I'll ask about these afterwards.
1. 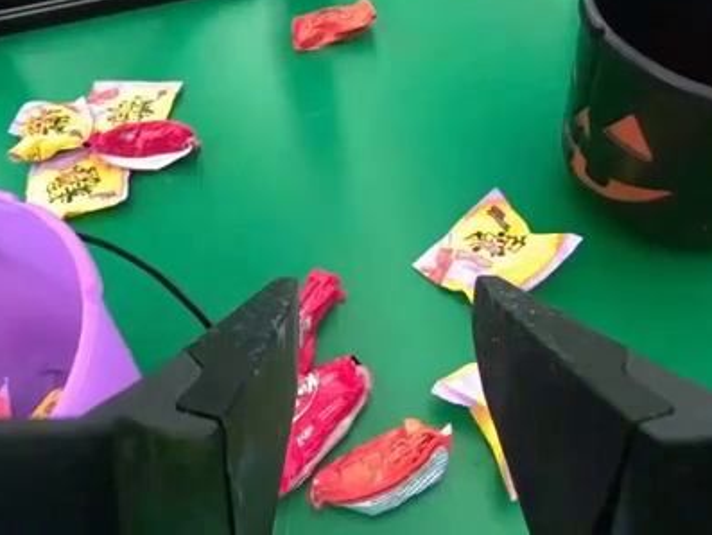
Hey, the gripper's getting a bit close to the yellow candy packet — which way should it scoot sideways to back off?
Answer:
left
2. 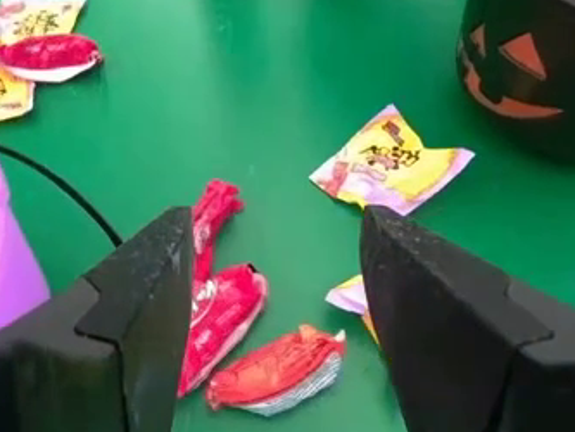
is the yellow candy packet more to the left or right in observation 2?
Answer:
right
